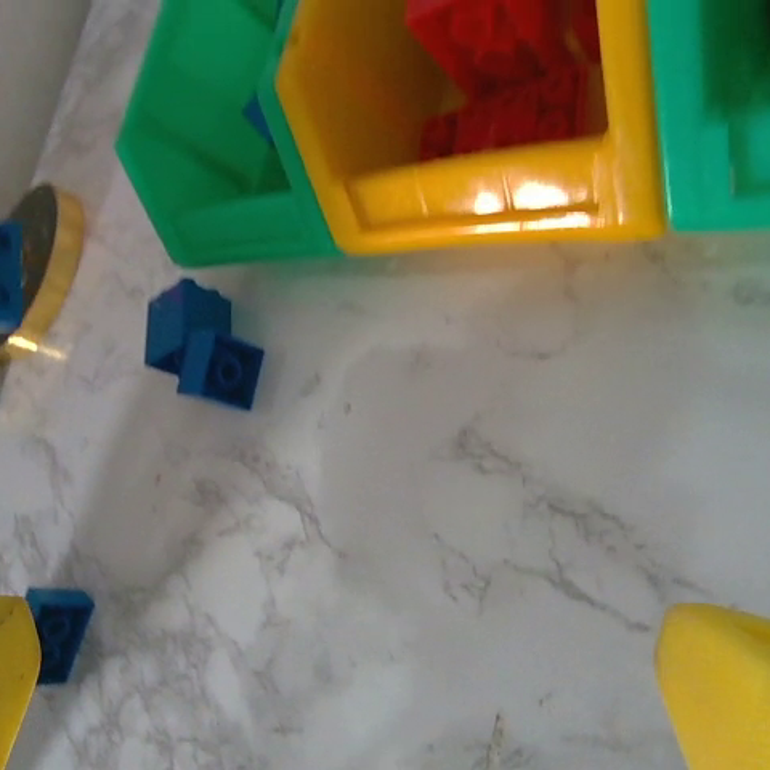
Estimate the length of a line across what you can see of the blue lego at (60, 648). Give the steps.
Physical span: about 5.1 cm
Opposite edges: (60, 589), (60, 682)
Apparent span = 682 - 589 = 93 px
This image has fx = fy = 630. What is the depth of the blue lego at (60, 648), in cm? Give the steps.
Depth = focal length * physical span / apparent span = 630 * 5.1 / 93 = 34.5 cm
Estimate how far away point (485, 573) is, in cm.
20.7
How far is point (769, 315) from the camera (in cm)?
17.2
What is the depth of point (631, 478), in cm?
18.5
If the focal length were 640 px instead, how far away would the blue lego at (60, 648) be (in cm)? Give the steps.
Depth = focal length * physical span / apparent span = 640 * 5.1 / 93 = 35.1 cm
